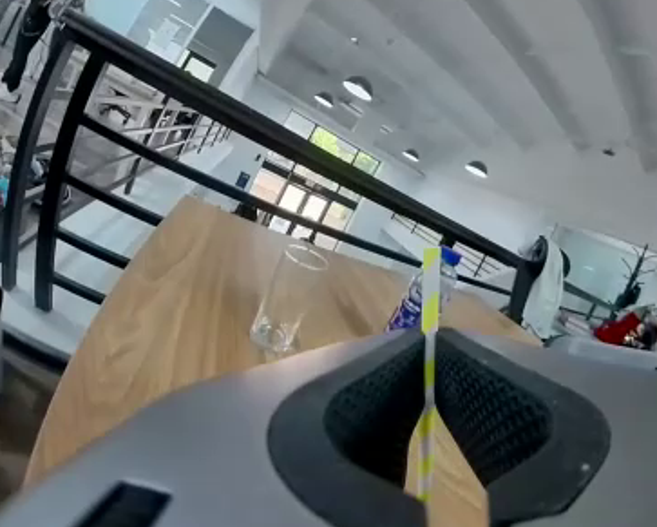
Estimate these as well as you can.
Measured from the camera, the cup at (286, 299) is 1.4 ft away.
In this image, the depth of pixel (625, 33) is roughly 3.8 ft.
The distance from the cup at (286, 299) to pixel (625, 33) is 14.1 ft.
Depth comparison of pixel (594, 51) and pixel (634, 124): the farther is pixel (634, 124).
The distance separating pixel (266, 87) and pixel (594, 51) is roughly 23.1 ft.
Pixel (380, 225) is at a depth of 26.9 ft.
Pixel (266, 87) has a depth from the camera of 20.6 ft.
